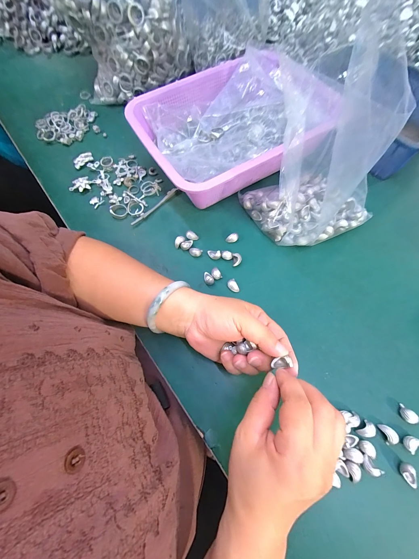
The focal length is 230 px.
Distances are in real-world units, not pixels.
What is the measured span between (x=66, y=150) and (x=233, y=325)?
0.459 m

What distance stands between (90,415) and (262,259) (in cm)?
27.3

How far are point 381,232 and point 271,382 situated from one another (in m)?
0.306

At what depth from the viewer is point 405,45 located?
0.438m

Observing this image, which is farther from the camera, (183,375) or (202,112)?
(202,112)

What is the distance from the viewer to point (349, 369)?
0.275 meters

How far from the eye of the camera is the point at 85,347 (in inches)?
7.43

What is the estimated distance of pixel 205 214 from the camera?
37.5 cm

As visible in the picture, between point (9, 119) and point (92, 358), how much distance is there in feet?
1.846

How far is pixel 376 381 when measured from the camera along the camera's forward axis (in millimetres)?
269

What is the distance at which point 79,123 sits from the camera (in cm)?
44.4

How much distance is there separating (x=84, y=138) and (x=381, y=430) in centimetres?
64.0

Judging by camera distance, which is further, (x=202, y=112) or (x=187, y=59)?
(x=187, y=59)

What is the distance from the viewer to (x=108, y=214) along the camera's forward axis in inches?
14.57

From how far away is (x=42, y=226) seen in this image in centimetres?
23.6

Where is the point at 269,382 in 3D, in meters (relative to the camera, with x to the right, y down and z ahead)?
(0.053, 0.091, 0.200)

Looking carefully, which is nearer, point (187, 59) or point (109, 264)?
point (109, 264)

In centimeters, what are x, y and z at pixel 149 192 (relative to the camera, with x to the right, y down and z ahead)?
(-10.1, -14.7, 38.1)

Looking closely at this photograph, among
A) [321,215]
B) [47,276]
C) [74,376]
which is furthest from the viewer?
[321,215]

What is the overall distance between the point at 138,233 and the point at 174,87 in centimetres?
25.1

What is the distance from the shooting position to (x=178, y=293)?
0.817 feet

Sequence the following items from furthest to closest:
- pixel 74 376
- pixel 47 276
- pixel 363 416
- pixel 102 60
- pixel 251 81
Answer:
pixel 102 60 → pixel 251 81 → pixel 363 416 → pixel 47 276 → pixel 74 376

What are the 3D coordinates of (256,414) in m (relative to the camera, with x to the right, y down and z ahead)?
(0.039, 0.112, 0.188)
